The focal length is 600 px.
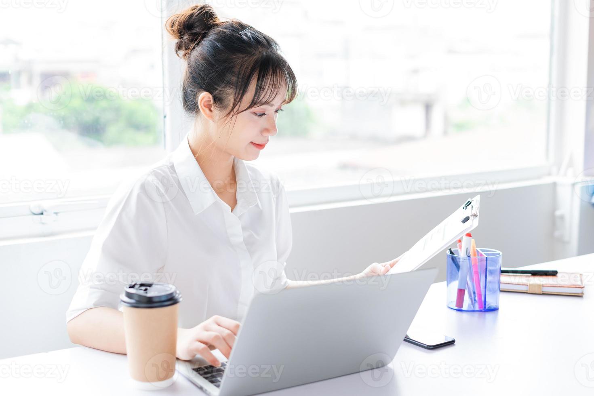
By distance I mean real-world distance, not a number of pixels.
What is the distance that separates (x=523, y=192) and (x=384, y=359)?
6.65ft

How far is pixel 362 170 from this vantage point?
2523mm

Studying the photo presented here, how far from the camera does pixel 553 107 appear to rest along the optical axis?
3096mm

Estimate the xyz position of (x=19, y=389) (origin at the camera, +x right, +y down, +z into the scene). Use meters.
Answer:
(-0.43, 0.30, 0.92)

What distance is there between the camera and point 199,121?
4.83 feet

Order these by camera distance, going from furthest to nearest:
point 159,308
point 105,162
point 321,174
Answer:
1. point 321,174
2. point 105,162
3. point 159,308

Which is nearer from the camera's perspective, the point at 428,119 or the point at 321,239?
the point at 321,239

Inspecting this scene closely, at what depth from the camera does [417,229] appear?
2.47 m

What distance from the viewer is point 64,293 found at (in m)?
1.75

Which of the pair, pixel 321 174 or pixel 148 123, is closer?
pixel 148 123

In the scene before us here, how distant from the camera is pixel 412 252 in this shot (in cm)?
123

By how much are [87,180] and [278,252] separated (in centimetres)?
71

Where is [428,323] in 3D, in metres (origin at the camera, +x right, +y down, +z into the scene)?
(0.27, 0.26, 1.22)

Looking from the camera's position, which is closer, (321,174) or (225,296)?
(225,296)

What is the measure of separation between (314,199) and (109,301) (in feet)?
4.01

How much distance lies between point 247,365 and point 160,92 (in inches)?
53.2

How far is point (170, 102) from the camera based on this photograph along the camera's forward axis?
2002 mm

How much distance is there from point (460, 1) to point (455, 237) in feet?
6.63

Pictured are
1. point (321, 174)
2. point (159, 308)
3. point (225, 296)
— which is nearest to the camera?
point (159, 308)

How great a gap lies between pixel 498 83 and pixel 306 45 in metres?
1.13

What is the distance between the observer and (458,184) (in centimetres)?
271

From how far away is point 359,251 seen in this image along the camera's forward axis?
2316mm

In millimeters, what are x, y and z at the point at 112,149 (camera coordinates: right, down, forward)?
(-605, -158, 1960)
